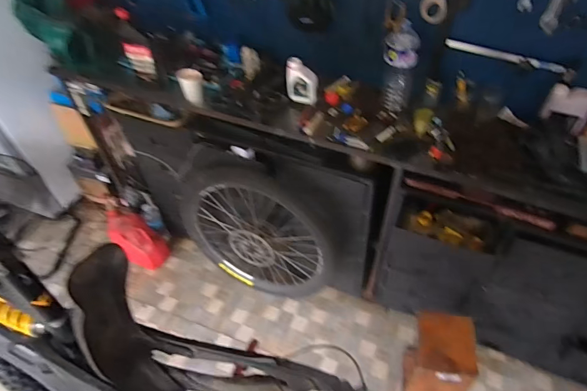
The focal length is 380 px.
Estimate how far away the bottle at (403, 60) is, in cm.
128.5
